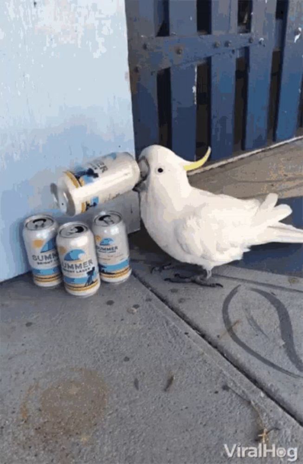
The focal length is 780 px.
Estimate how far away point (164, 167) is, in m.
1.05
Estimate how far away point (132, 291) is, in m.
1.10
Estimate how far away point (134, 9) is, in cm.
120.7
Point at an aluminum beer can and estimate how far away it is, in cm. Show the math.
Position in the image: (95, 182)
Edges: (55, 201), (137, 164)
Size in the image = √((137 − 55)² + (201 − 164)²) = 90 px
True size ≈ 12.0 cm
Distance from the camera = focal length × true size / size in the image = 780 × 12.0 / 90 = 104.0 cm
